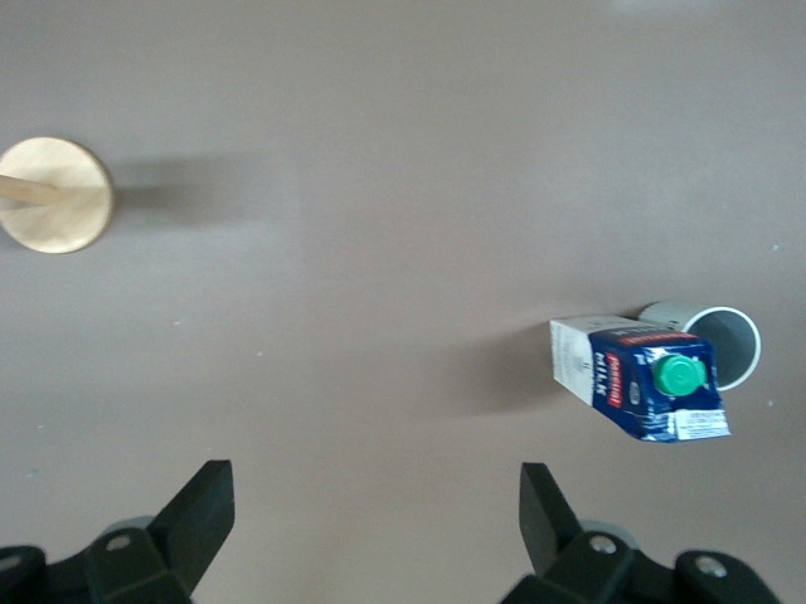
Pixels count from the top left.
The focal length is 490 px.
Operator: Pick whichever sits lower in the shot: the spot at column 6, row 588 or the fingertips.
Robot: the spot at column 6, row 588
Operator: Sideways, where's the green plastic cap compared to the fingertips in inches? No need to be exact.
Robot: 8 in to the right
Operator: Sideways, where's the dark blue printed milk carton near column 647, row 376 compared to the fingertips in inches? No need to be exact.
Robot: 8 in to the right
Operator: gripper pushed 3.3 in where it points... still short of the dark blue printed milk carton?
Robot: yes
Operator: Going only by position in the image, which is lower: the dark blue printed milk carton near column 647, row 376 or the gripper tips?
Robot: the gripper tips
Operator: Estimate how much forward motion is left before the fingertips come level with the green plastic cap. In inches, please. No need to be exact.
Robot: approx. 8 in
